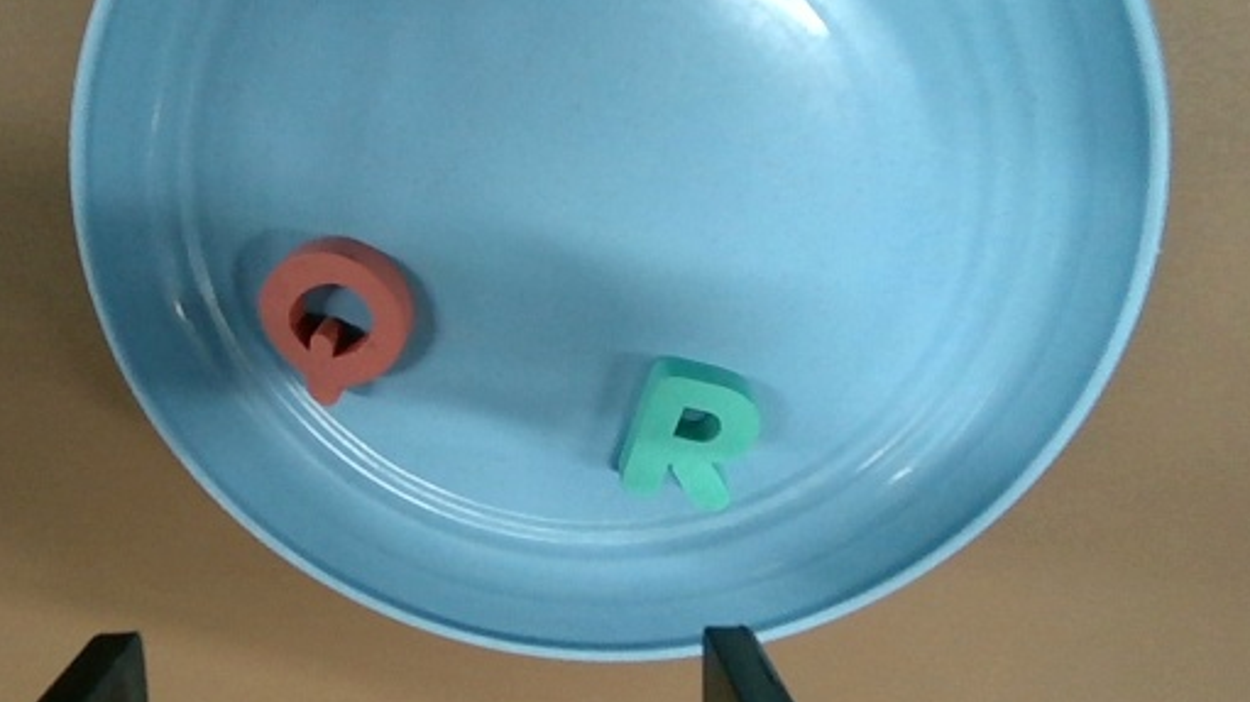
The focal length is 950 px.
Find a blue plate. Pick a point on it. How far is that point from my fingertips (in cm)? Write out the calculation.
Where the fingertips would meet: at (427, 642), depth ≈ 16.4 cm
Blue plate: at (710, 35), depth ≈ 17.6 cm
Forward = object depth - fingertip depth = 17.6 - 16.4 = 1.2 cm
Right of the fingertips ≈ 5.2 cm
Down from the fingertips ≈ -10.8 cm
Total distance = sqrt(forward^2 + right^2 + down^2) = sqrt(1.2^2 + 5.2^2 + (-10.8)^2) = 12.0 cm
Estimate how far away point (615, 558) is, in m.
0.223
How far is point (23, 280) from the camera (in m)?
0.220
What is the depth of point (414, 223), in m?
0.199
